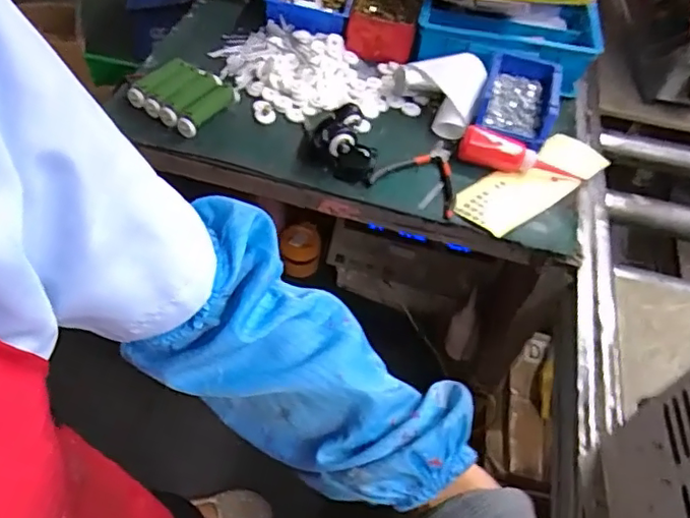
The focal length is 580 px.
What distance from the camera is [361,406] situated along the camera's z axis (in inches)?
12.81

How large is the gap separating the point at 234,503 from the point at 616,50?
3.791ft

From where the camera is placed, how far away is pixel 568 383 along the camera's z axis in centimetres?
107.2

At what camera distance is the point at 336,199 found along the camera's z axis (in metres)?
0.776

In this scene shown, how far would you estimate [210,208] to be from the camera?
1.103 ft

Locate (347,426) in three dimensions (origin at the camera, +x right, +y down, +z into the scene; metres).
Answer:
(0.000, 0.096, 0.330)

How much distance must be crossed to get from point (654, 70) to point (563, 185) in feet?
1.081

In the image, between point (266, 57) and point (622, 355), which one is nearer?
point (622, 355)

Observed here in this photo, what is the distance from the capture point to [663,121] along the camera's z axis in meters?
1.027

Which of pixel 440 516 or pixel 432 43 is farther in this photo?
pixel 432 43

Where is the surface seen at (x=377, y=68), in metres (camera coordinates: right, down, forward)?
(0.051, -0.317, 0.978)

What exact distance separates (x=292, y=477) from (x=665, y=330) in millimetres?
843

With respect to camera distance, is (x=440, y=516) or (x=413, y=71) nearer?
(x=440, y=516)

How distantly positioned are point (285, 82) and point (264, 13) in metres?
0.223

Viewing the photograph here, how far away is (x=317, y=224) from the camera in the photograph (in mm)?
1142

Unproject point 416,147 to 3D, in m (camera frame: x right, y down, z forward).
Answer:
(0.100, -0.162, 0.856)

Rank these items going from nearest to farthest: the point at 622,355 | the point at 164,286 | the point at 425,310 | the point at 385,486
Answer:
1. the point at 164,286
2. the point at 385,486
3. the point at 622,355
4. the point at 425,310

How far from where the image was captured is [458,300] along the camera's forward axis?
3.773ft

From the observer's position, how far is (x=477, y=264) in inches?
43.54

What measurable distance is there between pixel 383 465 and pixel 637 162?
0.876 m

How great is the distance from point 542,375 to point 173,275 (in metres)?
0.982

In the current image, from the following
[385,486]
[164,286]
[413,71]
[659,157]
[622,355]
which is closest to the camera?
[164,286]

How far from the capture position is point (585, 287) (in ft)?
2.488
